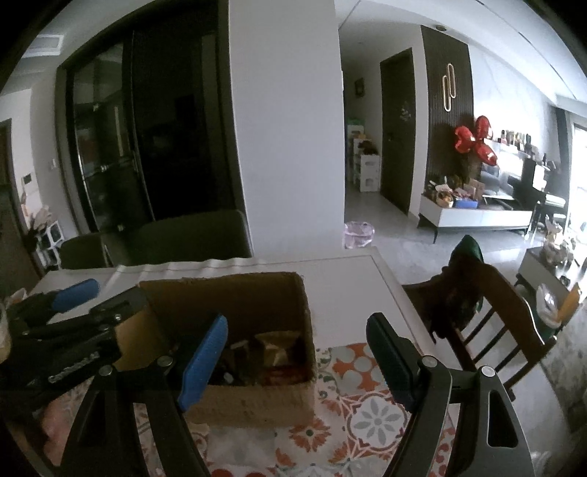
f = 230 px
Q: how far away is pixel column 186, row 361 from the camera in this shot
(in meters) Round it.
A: 0.07 meters.
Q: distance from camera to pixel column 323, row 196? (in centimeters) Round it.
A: 131 centimeters.
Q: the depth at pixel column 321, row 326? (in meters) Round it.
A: 0.38 meters.
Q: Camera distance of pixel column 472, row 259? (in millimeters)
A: 414 millimeters.
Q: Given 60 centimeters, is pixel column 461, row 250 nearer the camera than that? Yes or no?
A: Yes.
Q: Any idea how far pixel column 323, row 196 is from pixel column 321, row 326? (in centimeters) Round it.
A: 104 centimeters.
